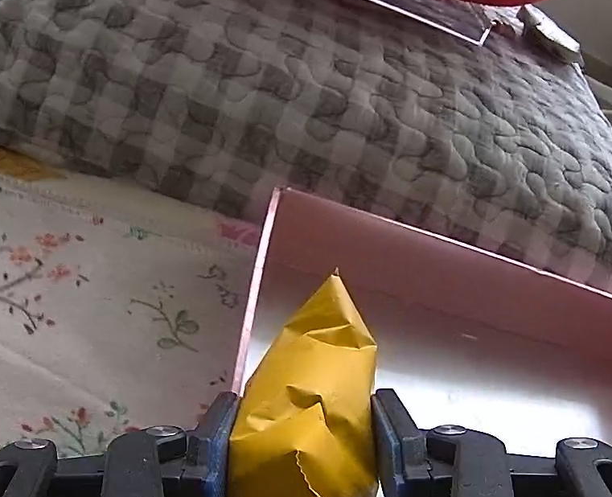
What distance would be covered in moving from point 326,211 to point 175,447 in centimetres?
18.7

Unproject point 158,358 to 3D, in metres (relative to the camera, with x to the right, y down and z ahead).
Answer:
(-0.060, 0.045, 0.238)

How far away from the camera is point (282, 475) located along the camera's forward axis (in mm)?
108

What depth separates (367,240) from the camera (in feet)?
0.944

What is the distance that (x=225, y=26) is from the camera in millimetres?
315

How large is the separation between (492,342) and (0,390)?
24.2 centimetres

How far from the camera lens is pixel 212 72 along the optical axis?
0.990 feet

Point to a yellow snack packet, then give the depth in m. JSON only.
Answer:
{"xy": [302, 429], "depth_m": 0.115}

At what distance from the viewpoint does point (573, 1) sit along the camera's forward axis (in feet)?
6.678

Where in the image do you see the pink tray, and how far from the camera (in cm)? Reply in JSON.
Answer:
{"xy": [471, 269], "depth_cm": 29.6}

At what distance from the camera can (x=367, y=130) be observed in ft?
1.030

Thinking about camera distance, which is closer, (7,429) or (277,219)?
(7,429)

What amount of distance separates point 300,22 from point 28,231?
0.201m

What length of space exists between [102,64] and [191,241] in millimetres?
105

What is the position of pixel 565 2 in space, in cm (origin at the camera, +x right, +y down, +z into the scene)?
(100.5, -96.0, 204.4)

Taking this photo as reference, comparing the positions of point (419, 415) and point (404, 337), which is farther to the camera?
point (404, 337)

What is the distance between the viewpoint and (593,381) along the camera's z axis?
31.5 cm

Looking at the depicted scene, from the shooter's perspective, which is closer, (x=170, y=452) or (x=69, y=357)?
(x=170, y=452)

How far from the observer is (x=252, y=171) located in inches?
12.29
